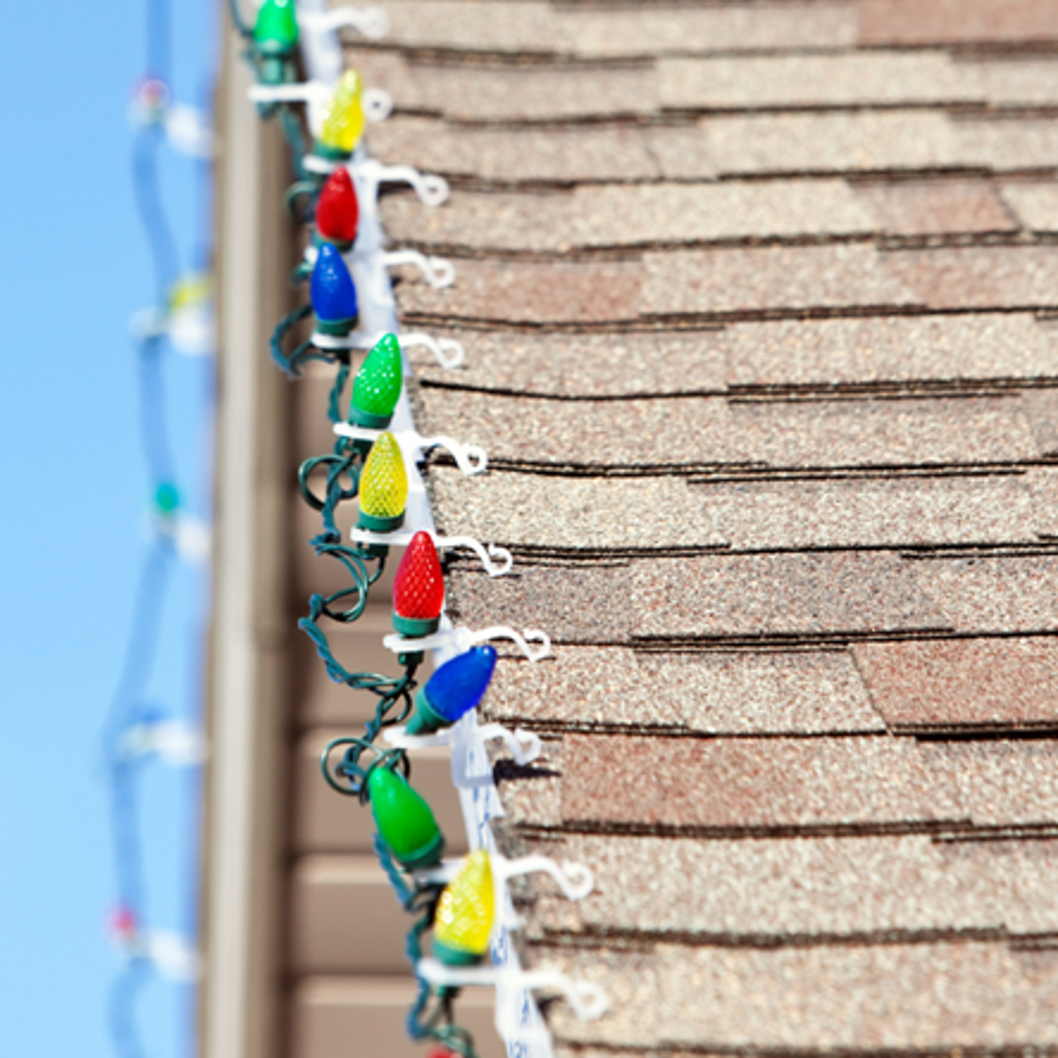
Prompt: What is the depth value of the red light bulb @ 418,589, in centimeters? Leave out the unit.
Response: 101

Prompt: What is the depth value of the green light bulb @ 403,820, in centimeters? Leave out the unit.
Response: 95

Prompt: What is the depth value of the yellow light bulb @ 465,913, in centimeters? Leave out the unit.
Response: 91

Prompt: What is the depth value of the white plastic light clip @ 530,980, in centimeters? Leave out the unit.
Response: 90

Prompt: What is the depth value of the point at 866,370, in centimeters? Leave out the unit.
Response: 118

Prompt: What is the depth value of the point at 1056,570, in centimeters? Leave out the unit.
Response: 108

